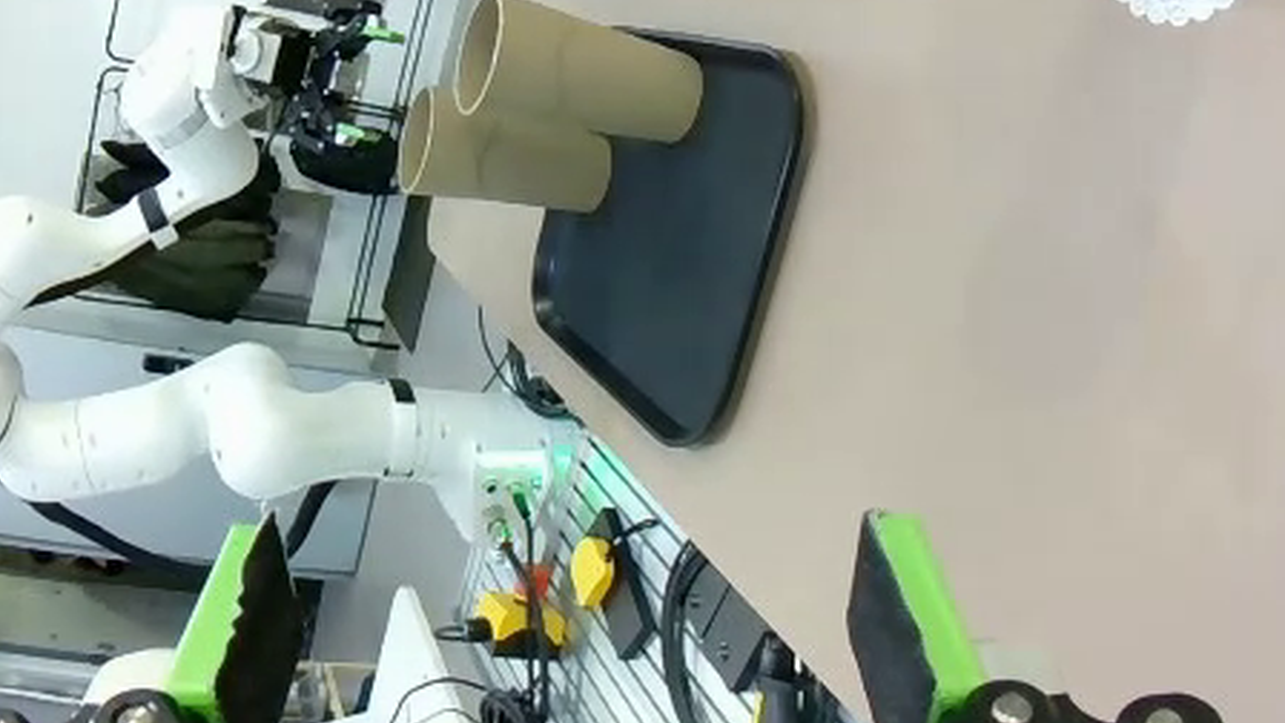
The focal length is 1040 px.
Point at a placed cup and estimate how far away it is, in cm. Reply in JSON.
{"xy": [552, 67], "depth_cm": 66.0}
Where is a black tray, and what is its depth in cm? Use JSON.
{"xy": [646, 282], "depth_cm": 75.2}
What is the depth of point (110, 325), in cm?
412.8
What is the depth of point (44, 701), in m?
3.386
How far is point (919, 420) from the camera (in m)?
0.479
